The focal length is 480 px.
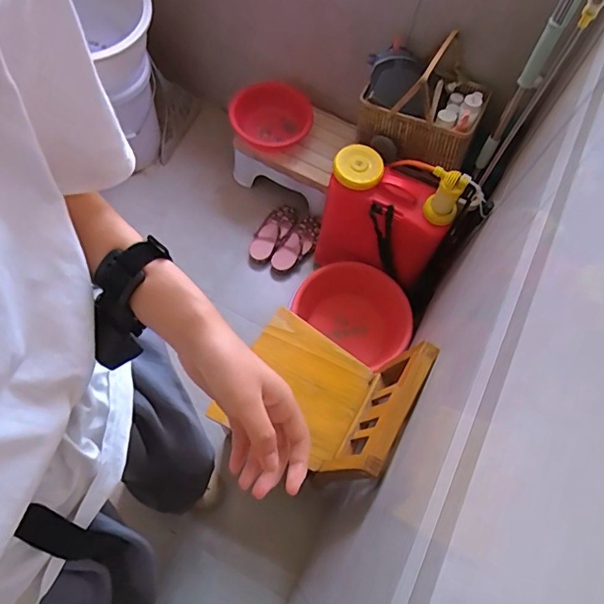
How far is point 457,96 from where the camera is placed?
123.7cm

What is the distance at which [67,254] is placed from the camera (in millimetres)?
354

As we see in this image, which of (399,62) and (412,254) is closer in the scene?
(399,62)

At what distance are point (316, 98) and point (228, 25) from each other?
35.9cm

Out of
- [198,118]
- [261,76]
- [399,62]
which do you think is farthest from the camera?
[198,118]

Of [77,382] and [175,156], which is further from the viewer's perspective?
[175,156]

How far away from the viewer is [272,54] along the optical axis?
1.528m

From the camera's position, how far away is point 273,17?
1419mm

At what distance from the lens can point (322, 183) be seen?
1503 mm

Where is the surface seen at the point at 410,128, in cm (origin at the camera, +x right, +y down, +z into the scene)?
(27.6, -43.9, 119.9)

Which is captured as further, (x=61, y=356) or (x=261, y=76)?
(x=261, y=76)

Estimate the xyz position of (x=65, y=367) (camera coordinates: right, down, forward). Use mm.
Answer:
(-171, 47, 358)

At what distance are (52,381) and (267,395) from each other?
153mm

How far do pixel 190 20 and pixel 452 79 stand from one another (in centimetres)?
92.6

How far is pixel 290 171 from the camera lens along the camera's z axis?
1.495 metres

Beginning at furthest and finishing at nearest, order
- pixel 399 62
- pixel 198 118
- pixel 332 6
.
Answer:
pixel 198 118 > pixel 332 6 > pixel 399 62

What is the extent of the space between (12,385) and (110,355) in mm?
68

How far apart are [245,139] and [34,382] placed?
1.237 metres

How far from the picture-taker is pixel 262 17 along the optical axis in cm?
143.9

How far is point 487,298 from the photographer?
1.101m

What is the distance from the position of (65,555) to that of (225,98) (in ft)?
5.470

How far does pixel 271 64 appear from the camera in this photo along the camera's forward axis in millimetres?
1570

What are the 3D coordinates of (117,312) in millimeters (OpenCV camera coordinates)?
(-139, 8, 371)
